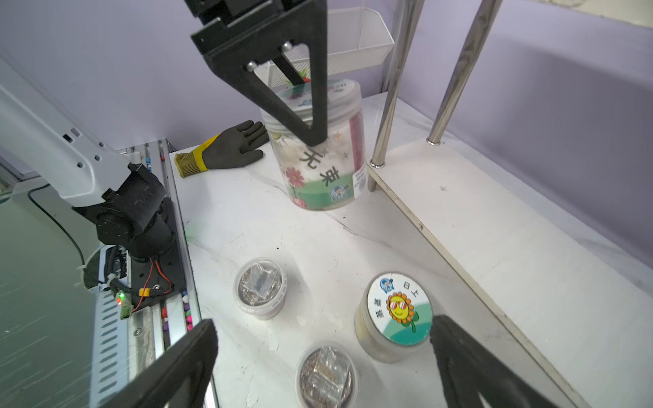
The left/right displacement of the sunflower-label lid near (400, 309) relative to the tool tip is 8.9 cm right.
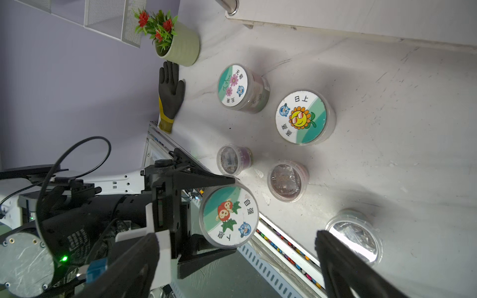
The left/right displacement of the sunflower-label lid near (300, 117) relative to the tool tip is 9.7 cm right.
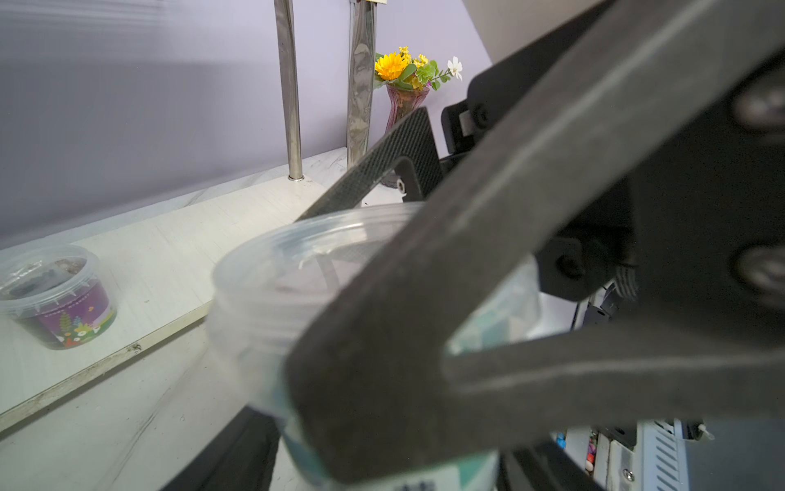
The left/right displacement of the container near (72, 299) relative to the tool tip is 26.1 cm left.
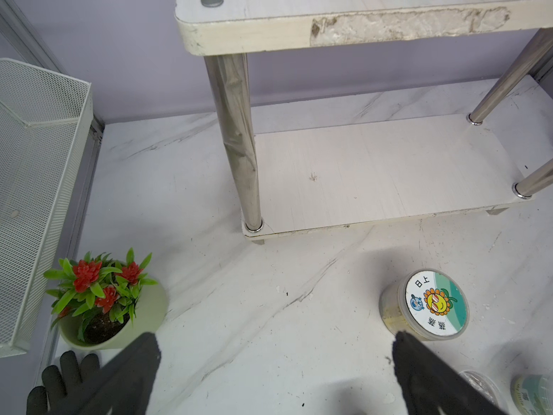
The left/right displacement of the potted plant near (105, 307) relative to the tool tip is 20.1 cm left.
